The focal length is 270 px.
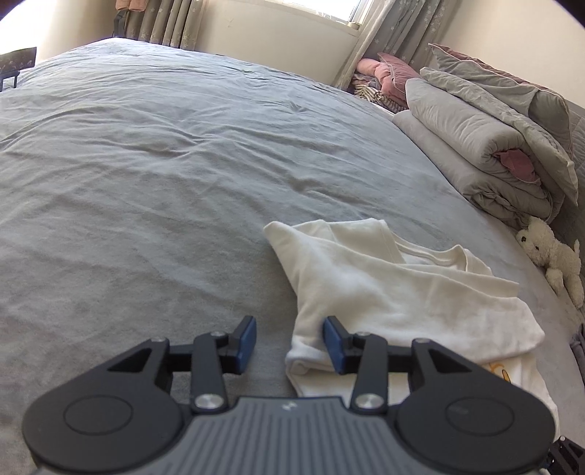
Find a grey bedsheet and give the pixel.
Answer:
(146,175)

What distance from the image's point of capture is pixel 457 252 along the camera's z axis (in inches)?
12.61

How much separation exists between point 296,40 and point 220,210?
7.287 feet

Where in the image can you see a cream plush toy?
(552, 256)

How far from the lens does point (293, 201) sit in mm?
282

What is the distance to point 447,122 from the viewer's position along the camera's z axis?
0.638 metres

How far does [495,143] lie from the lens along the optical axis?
48.7cm

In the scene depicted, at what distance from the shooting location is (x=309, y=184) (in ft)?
1.059

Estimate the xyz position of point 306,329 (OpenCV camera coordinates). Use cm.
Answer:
(1.0, 4.2, 15.7)

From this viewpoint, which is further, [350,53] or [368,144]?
[350,53]

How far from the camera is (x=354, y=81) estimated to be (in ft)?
5.704

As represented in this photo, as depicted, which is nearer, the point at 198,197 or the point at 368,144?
the point at 198,197

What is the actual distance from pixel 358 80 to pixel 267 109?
166.7 centimetres

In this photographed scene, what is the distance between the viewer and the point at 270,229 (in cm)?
21.7

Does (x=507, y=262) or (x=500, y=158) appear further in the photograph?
(x=500, y=158)

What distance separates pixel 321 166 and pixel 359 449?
14.59 inches

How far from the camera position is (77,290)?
5.28 inches

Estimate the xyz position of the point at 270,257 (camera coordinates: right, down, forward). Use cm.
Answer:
(-1.4, 0.0, 21.3)

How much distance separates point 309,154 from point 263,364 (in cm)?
32.9
